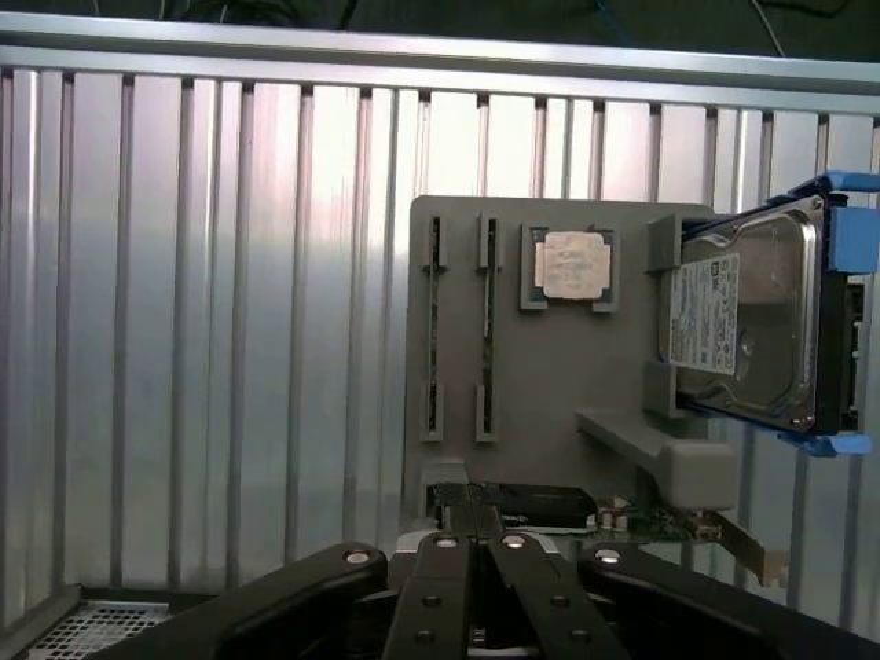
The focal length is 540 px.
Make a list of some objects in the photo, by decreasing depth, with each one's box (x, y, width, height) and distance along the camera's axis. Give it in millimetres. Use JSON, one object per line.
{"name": "gray plastic holder", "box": [642, 360, 52, 59], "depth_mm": 343}
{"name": "gray plastic holder", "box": [646, 214, 37, 60], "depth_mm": 341}
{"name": "silver hard drive", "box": [659, 197, 166, 235], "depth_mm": 267}
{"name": "gray plastic holder", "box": [578, 410, 160, 102], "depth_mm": 230}

